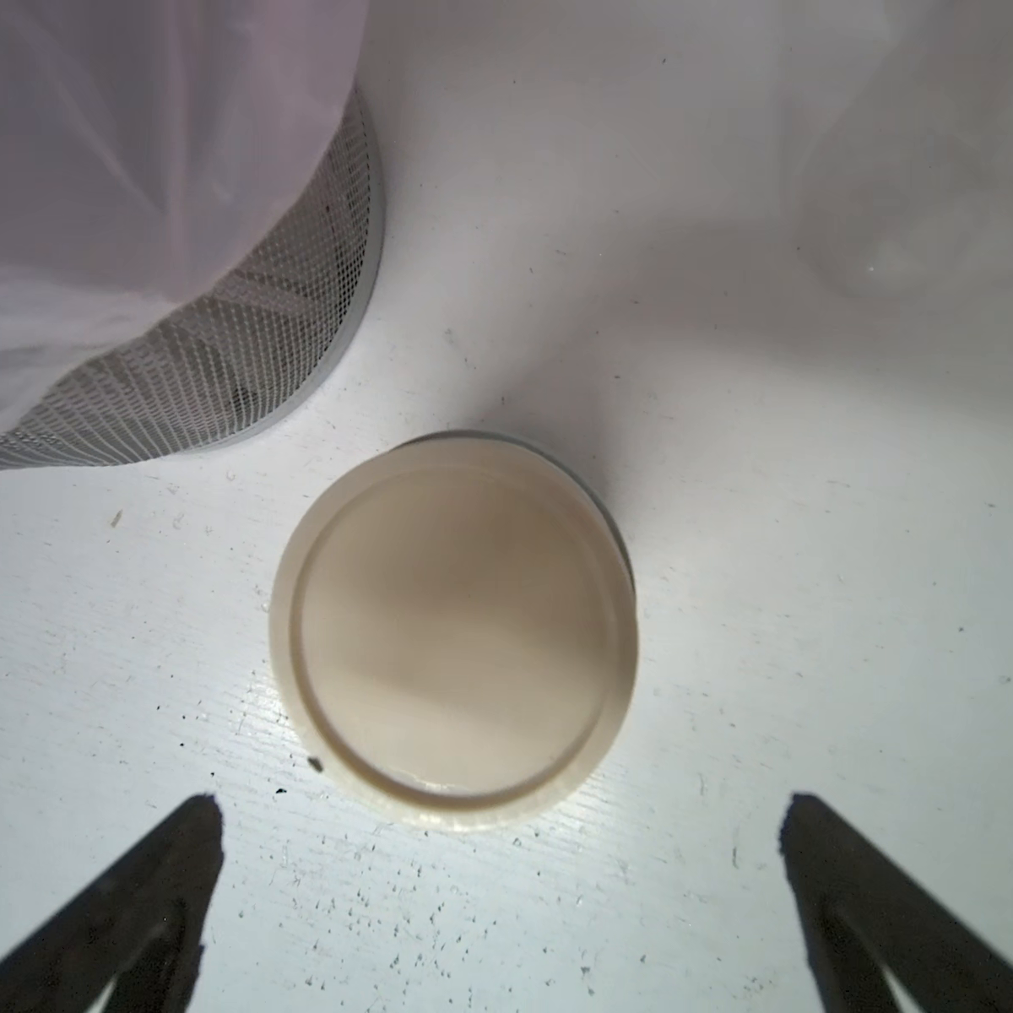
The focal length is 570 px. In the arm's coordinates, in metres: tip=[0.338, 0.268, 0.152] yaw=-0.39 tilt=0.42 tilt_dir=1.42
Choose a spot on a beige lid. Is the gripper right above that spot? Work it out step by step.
Beige lid: pixel (452, 627)
Spot straight below the gripper: (514, 743)
Error right in the picture ≈ -0.014 m
Error up in the picture ≈ 0.023 m
Picture right, in the arm's axes = (cos(yaw), sin(yaw)) = (cos(-0.39), sin(-0.39)) = (0.925, -0.380)
Picture up, in the arm's axes = (-sin(yaw), cos(yaw)) = (0.380, 0.925)
Move = error right × picture right + error up × picture up = -0.014 × (0.925, -0.380) + 0.023 × (0.380, 0.925) = (-0.004, 0.027) m
Goal = tip + move = (0.338, 0.268) + (-0.004, 0.027) = (0.334, 0.295) m
Length of the move = √((-0.004)² + 0.027²) = 0.027 m
Lined up (within 0.02 m)? 0.027 ≥ 0.02, so no
